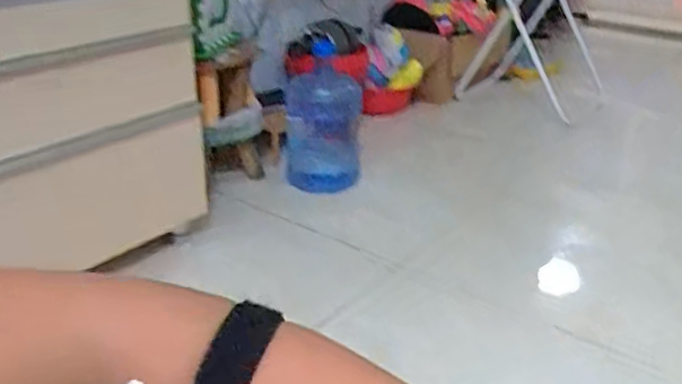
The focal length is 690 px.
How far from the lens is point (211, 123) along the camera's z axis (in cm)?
168.4

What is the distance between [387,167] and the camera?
188.4 centimetres

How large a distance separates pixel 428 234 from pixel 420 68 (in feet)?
2.703

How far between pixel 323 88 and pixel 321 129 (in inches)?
4.06

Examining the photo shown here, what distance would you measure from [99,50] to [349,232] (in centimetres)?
74.7

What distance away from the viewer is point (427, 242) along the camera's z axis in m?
1.678

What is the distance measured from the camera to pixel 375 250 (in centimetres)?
165.1

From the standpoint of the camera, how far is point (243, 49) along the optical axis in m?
1.681

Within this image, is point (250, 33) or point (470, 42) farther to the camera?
point (470, 42)

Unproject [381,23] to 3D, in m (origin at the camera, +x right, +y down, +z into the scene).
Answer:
(0.140, -0.588, 2.395)

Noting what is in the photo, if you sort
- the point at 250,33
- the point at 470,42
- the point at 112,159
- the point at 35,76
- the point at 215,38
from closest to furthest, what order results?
the point at 35,76 → the point at 112,159 → the point at 215,38 → the point at 250,33 → the point at 470,42

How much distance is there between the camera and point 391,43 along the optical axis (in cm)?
243.2

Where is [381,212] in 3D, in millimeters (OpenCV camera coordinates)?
(103, 54, 1766)

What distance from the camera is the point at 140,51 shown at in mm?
1275

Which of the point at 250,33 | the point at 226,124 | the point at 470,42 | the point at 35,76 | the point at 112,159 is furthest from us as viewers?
the point at 470,42

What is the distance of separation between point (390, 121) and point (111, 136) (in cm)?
108.7

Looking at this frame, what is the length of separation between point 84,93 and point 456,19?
5.237ft

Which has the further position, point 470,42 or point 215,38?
point 470,42

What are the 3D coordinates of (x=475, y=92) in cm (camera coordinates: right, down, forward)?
(52.5, -38.9, 267.6)

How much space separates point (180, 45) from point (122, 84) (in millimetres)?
141

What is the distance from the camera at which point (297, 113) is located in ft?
5.835

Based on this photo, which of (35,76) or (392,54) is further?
(392,54)

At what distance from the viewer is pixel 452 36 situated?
2389 mm
